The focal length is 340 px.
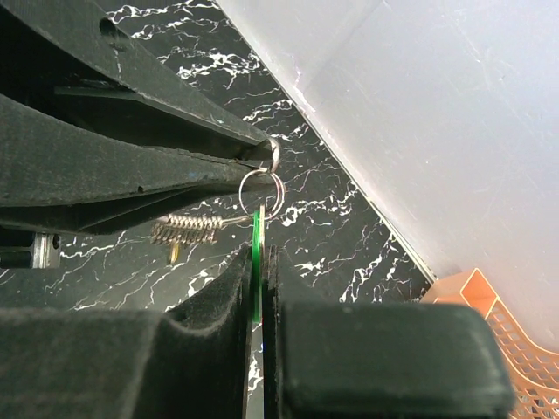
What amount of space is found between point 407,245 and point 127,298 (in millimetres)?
514

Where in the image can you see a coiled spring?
(188,229)

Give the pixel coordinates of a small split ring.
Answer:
(260, 185)

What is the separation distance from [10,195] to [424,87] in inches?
23.62

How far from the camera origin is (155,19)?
608mm

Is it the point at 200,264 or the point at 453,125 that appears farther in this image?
the point at 453,125

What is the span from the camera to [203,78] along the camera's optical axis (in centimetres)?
60.6

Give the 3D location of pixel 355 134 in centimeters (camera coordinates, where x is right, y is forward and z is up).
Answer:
(14.6, 66.8, 15.1)

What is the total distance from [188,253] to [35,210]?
1.243 feet

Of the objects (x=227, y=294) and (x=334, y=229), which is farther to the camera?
(x=334, y=229)

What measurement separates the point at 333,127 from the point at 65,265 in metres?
0.520

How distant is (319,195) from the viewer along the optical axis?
0.622 metres

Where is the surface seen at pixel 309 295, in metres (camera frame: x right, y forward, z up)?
(0.008, 0.088, -0.021)

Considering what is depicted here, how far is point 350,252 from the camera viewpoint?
602 mm

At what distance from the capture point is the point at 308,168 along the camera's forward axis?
637mm

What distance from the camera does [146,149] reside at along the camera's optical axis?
9.9 centimetres

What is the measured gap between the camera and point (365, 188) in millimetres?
686

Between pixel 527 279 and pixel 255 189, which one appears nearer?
pixel 255 189

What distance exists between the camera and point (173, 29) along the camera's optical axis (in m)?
0.619
